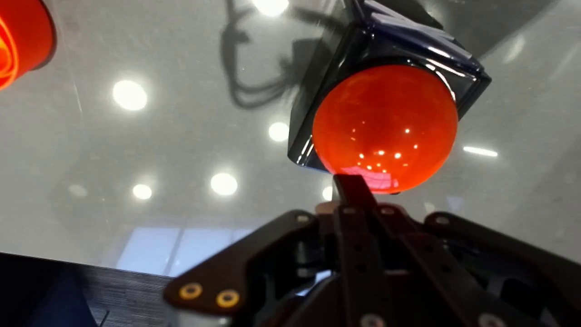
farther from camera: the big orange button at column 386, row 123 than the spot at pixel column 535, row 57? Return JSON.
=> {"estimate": false}
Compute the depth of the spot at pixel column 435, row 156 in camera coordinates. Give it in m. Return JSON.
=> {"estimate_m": 0.188}
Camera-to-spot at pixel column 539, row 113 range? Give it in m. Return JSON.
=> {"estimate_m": 0.297}
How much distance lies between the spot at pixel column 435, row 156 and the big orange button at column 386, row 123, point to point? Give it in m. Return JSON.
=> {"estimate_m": 0.036}
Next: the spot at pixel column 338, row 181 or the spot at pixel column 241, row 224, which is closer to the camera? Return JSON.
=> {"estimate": "spot at pixel column 338, row 181"}
